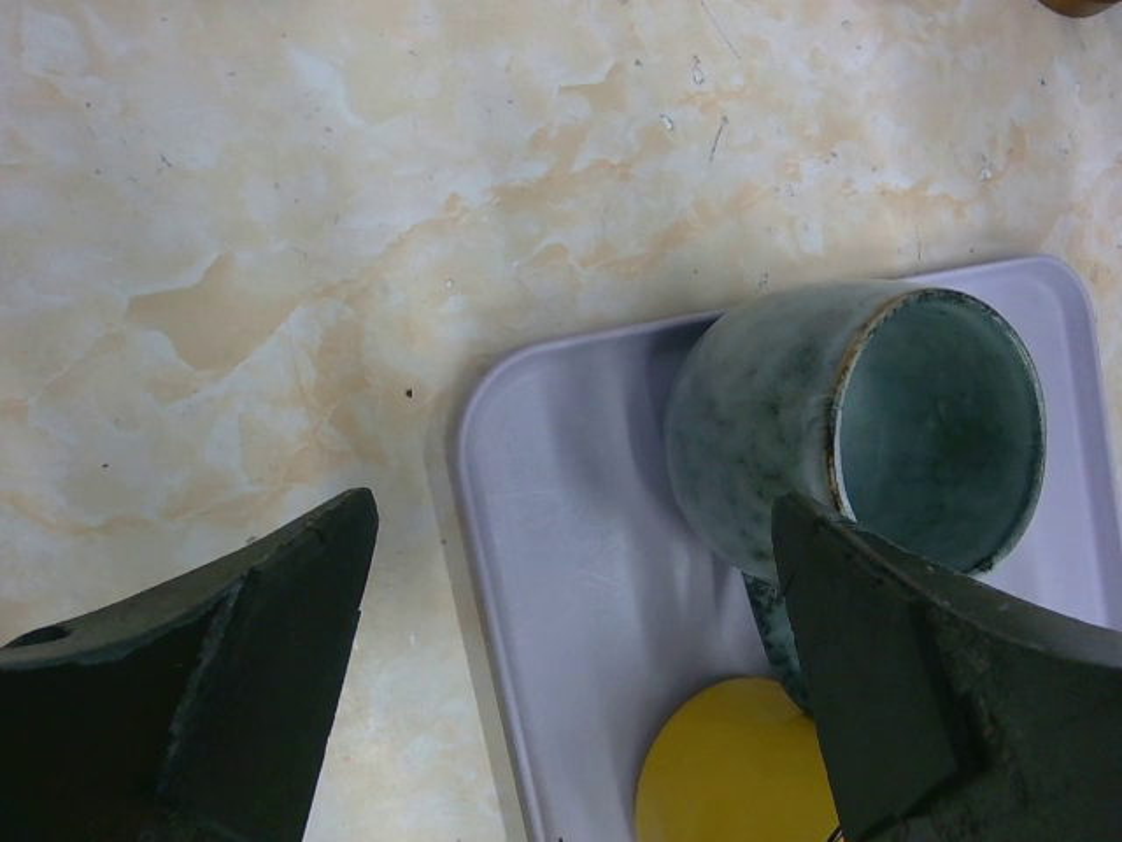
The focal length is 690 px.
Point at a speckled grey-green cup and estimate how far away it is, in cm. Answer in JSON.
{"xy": [882, 399], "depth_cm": 23.4}
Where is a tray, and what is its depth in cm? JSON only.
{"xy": [614, 618], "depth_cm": 23.5}
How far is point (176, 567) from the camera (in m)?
0.187
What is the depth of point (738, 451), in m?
0.182
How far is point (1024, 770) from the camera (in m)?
0.066
